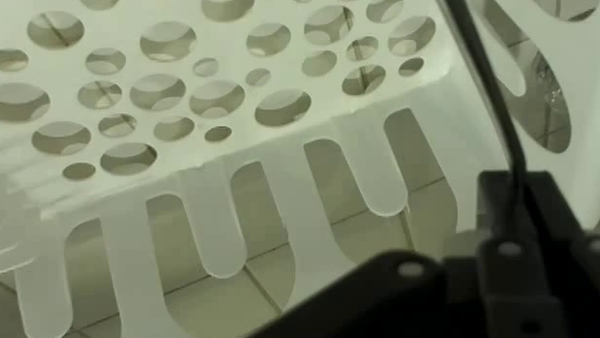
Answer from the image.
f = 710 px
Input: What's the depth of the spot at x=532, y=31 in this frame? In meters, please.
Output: 0.255 m
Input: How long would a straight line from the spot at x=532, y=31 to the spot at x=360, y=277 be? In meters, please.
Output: 0.171 m
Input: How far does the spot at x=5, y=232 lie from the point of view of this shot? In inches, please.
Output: 13.1 in
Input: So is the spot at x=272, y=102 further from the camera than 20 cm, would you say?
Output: Yes
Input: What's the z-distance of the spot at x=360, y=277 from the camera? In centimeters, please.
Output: 11.8 cm
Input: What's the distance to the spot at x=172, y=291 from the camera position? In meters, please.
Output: 0.492 m
